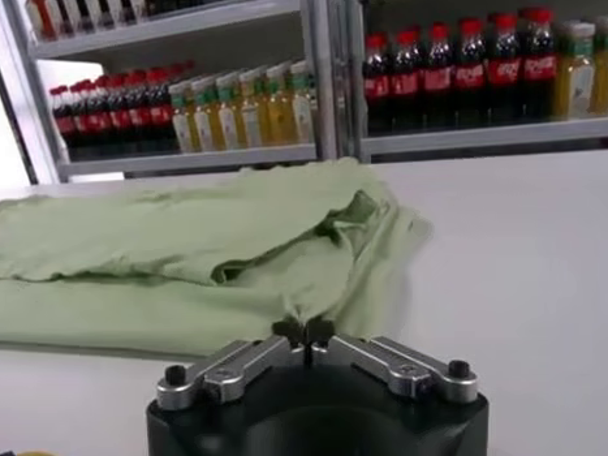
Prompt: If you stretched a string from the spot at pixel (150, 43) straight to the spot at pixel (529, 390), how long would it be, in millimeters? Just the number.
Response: 1620

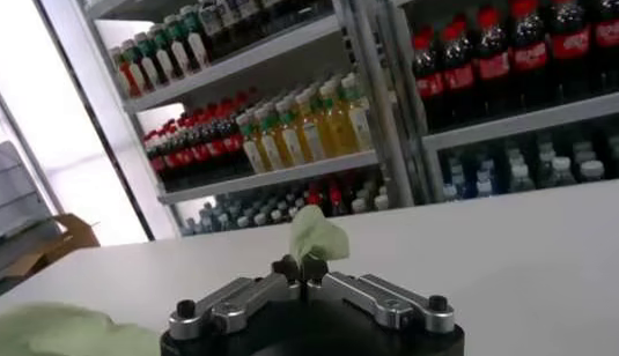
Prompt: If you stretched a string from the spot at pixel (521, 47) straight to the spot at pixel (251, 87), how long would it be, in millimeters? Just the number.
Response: 871

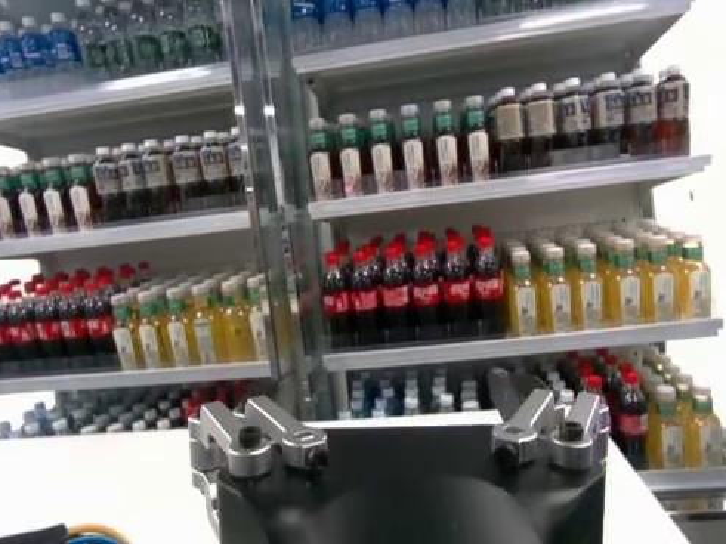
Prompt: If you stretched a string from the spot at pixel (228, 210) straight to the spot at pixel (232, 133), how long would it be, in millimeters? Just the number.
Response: 186

